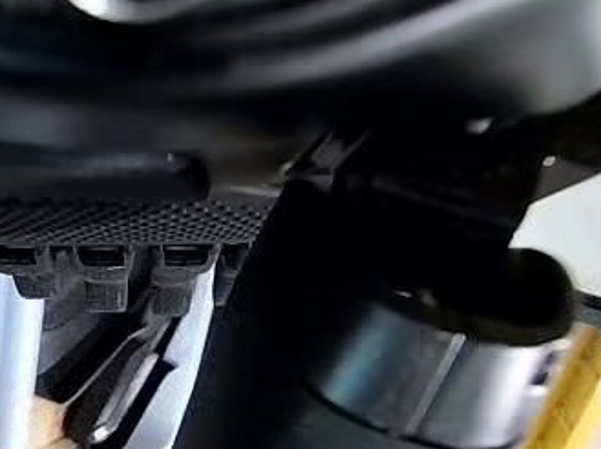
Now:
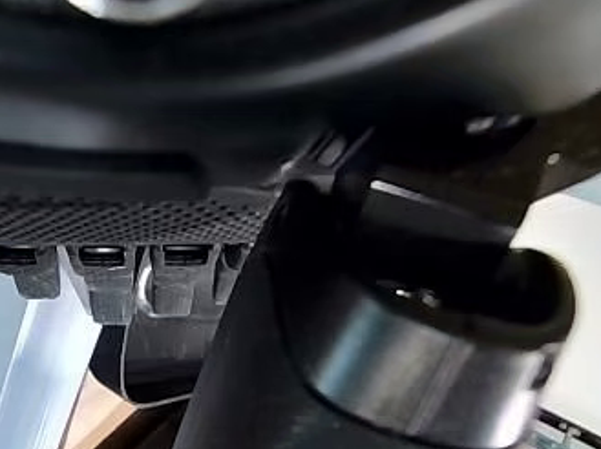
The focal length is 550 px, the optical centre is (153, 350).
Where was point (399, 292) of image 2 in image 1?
on the gripper
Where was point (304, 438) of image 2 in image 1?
on the gripper
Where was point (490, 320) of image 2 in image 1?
on the gripper
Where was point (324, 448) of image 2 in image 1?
on the gripper
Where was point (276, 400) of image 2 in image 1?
on the gripper
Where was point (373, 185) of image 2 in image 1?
on the gripper
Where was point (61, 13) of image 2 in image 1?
on the gripper
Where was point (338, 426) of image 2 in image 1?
on the gripper
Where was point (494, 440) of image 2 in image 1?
on the gripper
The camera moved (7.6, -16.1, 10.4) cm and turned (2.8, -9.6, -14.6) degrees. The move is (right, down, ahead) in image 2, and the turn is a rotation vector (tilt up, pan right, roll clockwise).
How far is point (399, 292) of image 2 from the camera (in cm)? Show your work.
Match in image 1: it moves with the camera, so can't triangulate
Depth by eye ≈ 5.7 cm
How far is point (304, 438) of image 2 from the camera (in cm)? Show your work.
Match in image 1: it moves with the camera, so can't triangulate
Depth by eye ≈ 6.4 cm
